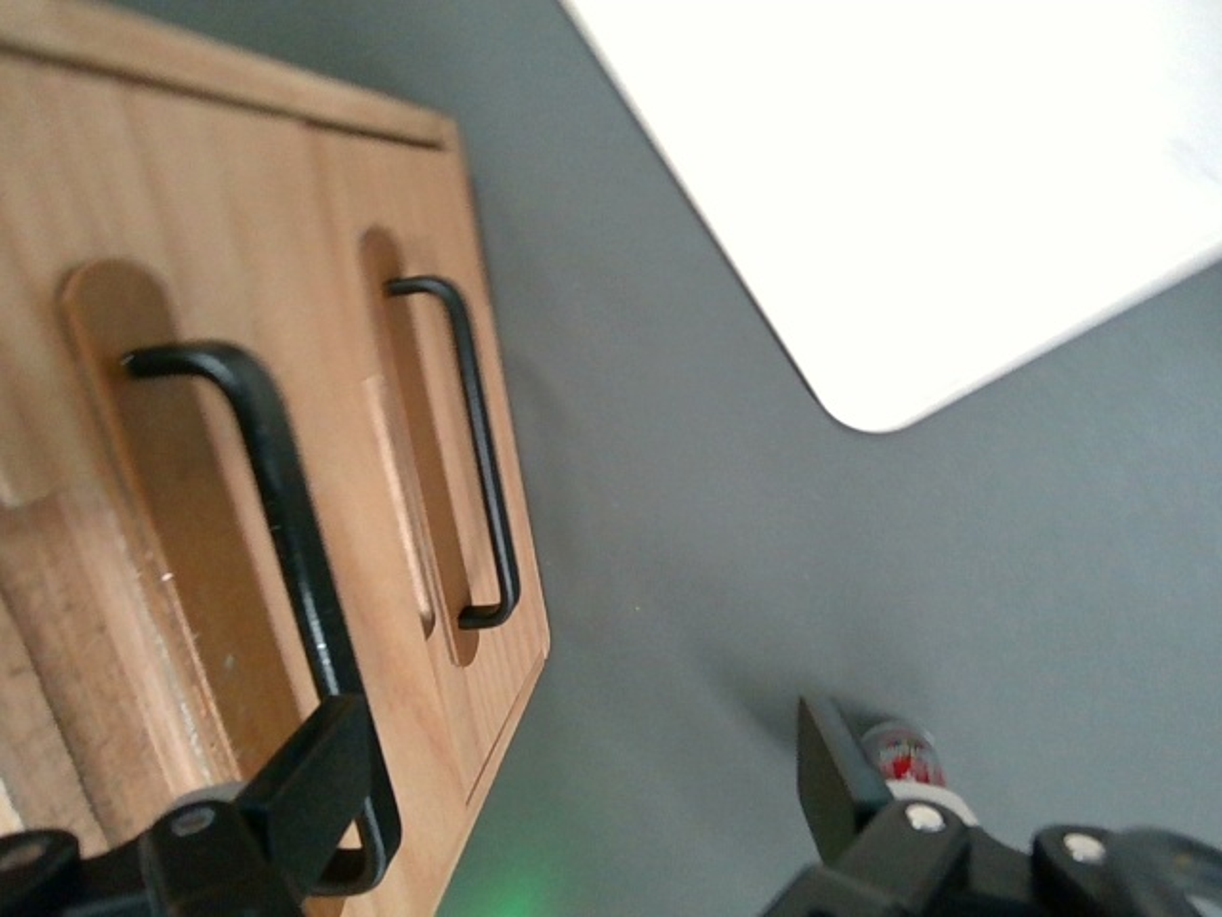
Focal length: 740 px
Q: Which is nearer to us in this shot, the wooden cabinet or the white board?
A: wooden cabinet
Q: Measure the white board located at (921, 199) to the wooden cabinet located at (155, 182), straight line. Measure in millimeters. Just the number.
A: 348
